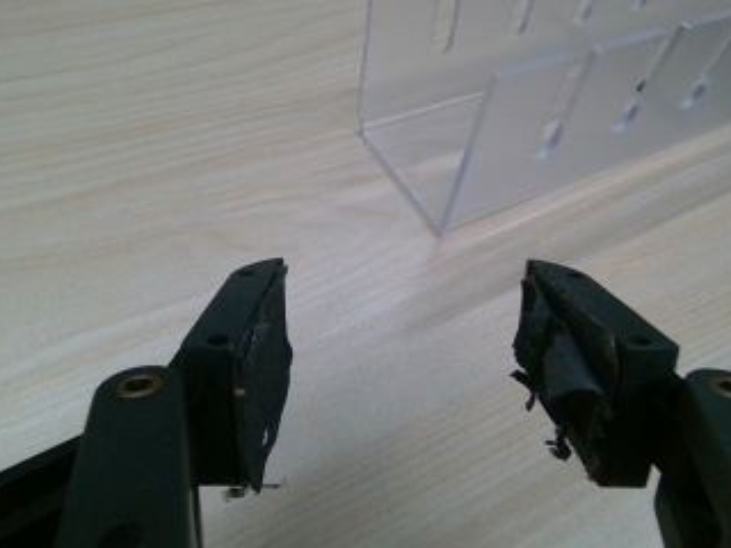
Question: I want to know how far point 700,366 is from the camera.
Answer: 6.8 inches.

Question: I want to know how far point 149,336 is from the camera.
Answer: 6.3 inches.

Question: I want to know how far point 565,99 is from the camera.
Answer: 6.7 inches.

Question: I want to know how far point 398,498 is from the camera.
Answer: 5.4 inches.

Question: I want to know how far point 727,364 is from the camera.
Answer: 6.8 inches.

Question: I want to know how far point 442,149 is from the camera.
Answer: 8.8 inches.

